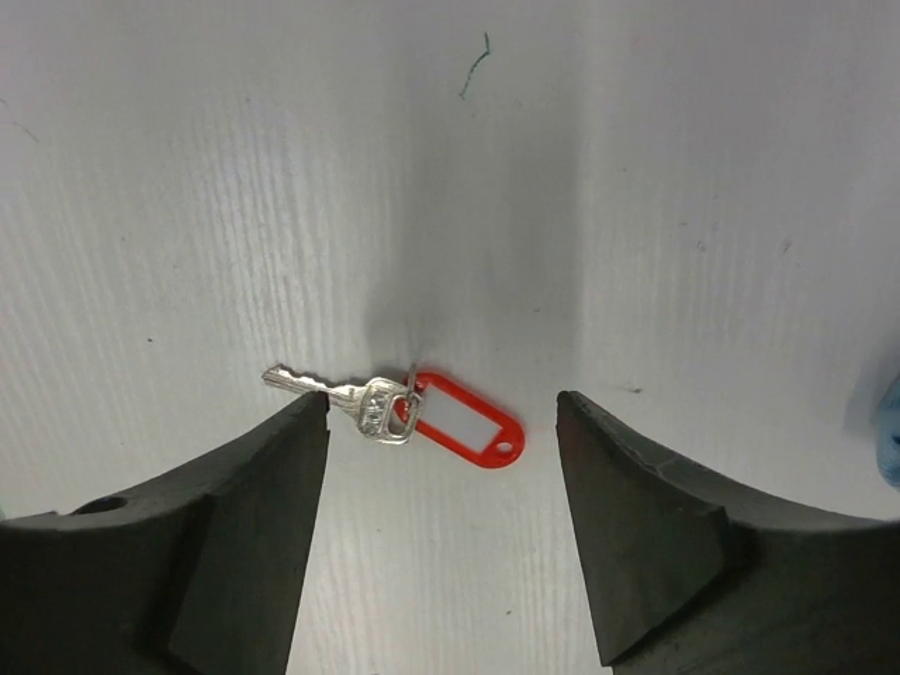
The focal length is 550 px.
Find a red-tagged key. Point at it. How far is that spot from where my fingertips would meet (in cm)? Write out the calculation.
Where the fingertips would meet: pixel (443, 401), depth ≈ 14.9 cm
Red-tagged key: pixel (457, 418), depth ≈ 18.6 cm
Ahead = object depth - fingertip depth = 18.6 - 14.9 = 3.7 cm
Right of the fingertips ≈ 0.4 cm
Down from the fingertips ≈ 1.0 cm
Straight-line distance = √(ahead² + right² + down²) = √(3.7² + 0.4² + 1.0²) = 3.9 cm
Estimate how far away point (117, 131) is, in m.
0.15
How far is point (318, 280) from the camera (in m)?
0.17
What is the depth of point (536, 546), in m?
0.21
